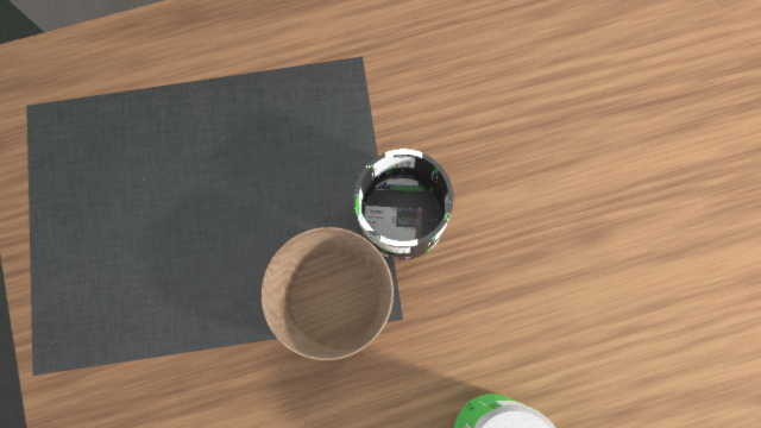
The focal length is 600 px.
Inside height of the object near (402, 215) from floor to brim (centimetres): 7.8
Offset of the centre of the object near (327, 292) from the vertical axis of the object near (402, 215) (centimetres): 10.3
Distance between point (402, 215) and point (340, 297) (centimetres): 10.0
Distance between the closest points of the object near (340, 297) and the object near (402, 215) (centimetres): 0.4
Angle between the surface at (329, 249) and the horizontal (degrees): 76
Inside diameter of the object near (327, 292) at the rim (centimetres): 10.9
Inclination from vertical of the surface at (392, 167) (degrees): 0
